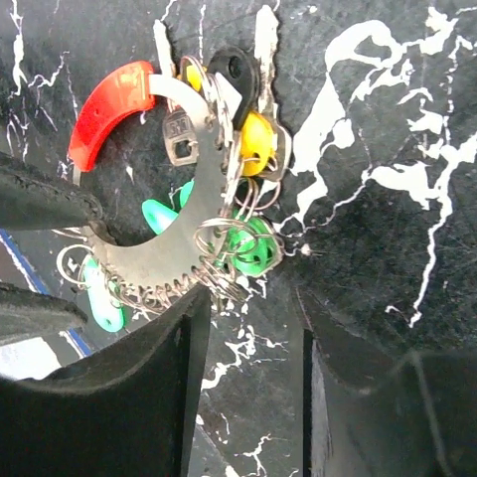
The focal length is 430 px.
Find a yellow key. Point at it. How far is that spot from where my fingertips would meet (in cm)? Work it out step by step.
Where the fingertips would meet: at (246, 294), depth ≈ 14.9 cm
Yellow key: at (257, 133), depth ≈ 14.2 cm
Ahead = object depth - fingertip depth = 14.2 - 14.9 = -0.7 cm
Right of the fingertips ≈ 0.4 cm
Down from the fingertips ≈ -5.4 cm
Total distance = sqrt(ahead^2 + right^2 + down^2) = sqrt((-0.7)^2 + 0.4^2 + (-5.4)^2) = 5.5 cm
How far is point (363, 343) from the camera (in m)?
0.093
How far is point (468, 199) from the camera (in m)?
0.114
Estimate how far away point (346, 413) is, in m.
0.061
